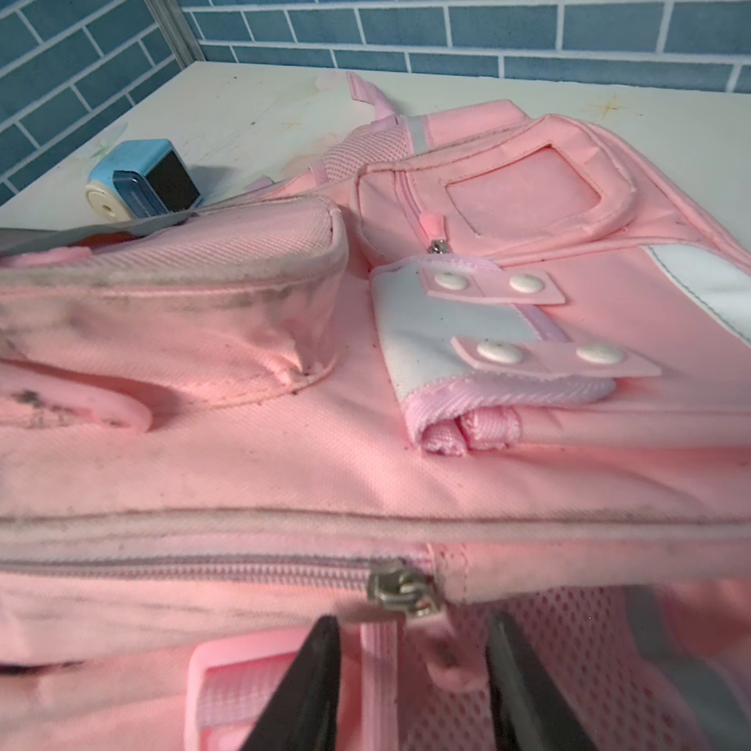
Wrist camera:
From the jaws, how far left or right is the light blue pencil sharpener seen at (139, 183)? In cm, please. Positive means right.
-24.2
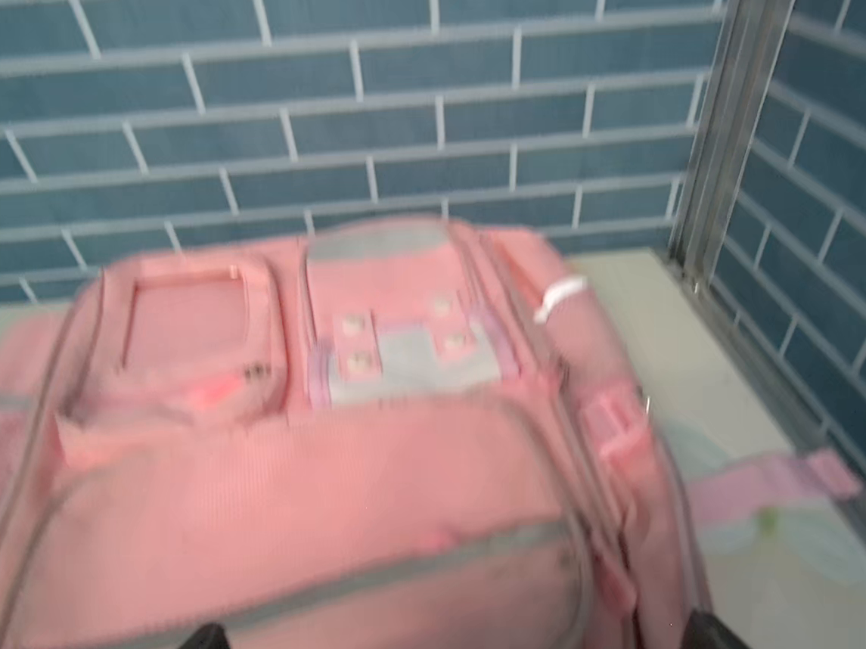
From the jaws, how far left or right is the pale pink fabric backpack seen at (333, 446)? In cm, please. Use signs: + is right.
-5.6
